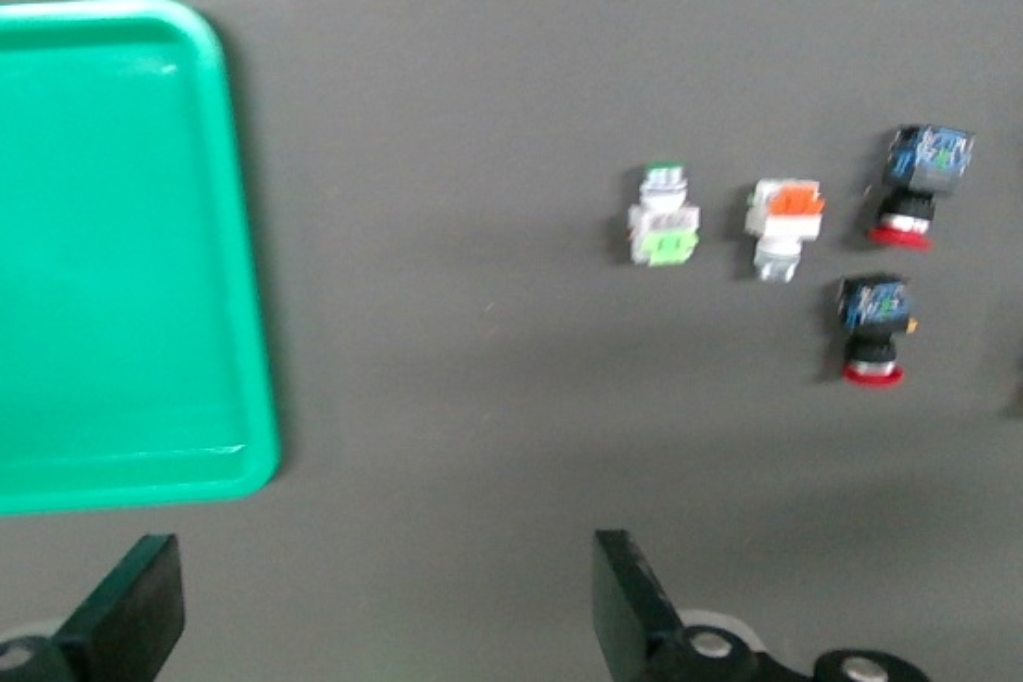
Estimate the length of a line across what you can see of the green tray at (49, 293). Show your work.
Actual span: about 33.4 cm
Edge pixels: (30, 3), (66, 508)
Span in the image = sqrt((66 - 30)^2 + (508 - 3)^2) = 506 px
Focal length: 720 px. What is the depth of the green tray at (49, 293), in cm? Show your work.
Depth = focal length * actual span / span in the image = 720 * 33.4 / 506 = 47.5 cm
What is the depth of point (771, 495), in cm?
56.7
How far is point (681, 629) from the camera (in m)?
0.11
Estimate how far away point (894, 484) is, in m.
0.57
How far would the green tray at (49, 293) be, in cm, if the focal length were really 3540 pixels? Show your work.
Depth = focal length * actual span / span in the image = 3540 * 33.4 / 506 = 233.7 cm
